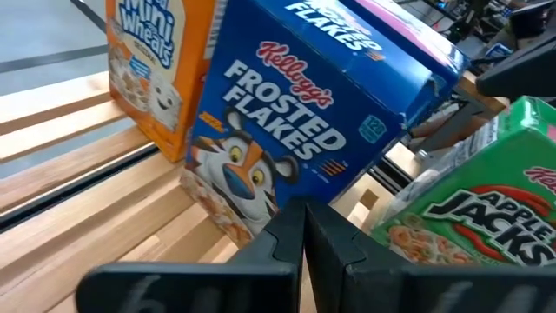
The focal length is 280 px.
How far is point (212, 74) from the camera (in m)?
0.111
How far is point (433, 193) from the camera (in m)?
0.164
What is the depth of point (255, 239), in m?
0.069
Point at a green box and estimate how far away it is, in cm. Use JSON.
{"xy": [472, 216], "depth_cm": 15.7}
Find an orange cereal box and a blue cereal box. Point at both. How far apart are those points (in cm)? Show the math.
Orange cereal box: pixel (161, 30), depth ≈ 13.1 cm
Blue cereal box: pixel (317, 92), depth ≈ 8.8 cm
Gap in the image plane ≈ 7.8 cm
Depth gap = 13.1 - 8.8 = 4.3 cm
Total distance = √(gap in the image plane² + depth gap²) = √(7.8² + 4.3²) = 8.9 cm
